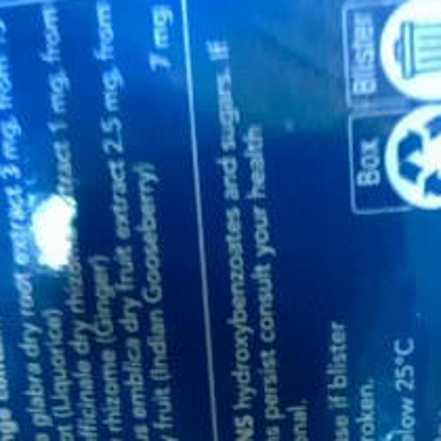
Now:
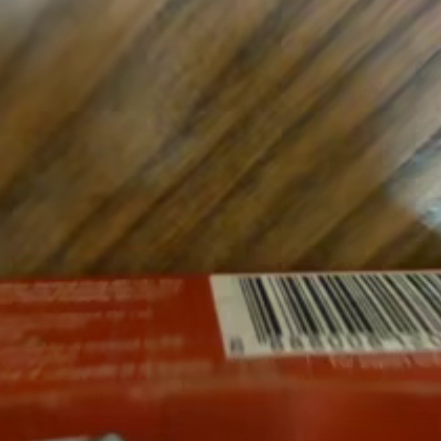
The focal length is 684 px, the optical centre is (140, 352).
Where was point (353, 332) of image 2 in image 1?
out of view
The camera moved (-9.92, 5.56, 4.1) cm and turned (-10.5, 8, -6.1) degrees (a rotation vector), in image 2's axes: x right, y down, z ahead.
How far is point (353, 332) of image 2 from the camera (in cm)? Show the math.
Same point in image 1: out of view, so can't triangulate
Depth ≈ 6.6 cm
